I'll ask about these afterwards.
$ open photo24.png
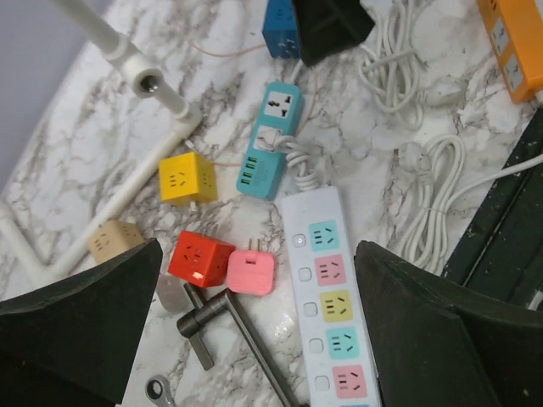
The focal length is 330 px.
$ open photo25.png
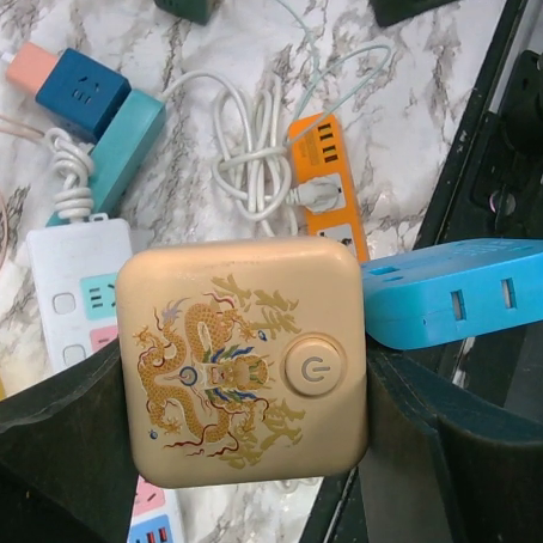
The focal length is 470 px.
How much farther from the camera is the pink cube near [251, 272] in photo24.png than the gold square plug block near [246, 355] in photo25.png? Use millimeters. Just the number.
337
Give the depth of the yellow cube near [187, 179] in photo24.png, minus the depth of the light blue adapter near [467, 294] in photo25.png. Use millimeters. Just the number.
332
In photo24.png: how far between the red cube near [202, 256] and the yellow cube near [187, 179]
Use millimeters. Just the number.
105
